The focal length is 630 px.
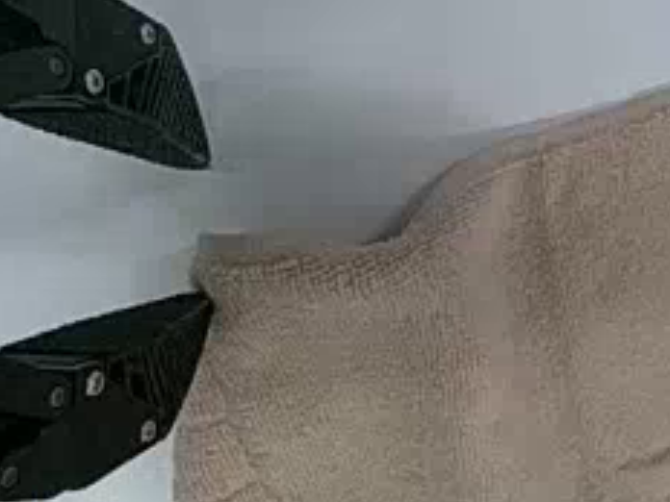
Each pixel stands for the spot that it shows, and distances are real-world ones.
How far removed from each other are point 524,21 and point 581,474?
0.612ft

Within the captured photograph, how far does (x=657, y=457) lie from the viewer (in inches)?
10.14

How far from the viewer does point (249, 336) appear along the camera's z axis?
0.22 metres

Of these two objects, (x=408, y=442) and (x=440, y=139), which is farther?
(x=408, y=442)

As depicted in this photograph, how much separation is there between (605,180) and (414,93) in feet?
0.26

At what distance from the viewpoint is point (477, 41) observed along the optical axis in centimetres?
20.7

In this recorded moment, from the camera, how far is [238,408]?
9.22 inches

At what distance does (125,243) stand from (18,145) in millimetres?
43

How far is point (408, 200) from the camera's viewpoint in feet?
0.73

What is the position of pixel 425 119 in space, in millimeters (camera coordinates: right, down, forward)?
(32, -45, 213)

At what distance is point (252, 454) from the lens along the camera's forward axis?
0.793 ft

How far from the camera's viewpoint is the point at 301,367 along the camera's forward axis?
0.23 m

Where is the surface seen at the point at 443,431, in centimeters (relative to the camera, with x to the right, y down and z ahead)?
(4.2, 7.0, 24.1)

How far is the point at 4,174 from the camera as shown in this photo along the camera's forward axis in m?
0.21

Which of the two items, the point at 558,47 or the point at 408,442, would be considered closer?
the point at 558,47

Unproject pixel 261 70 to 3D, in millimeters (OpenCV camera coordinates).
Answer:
(-23, -58, 206)

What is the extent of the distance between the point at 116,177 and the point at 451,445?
15.5cm

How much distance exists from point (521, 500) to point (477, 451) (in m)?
0.03

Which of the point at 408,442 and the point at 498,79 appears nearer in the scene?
the point at 498,79

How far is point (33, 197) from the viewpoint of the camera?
214mm

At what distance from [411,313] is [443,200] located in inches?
1.63
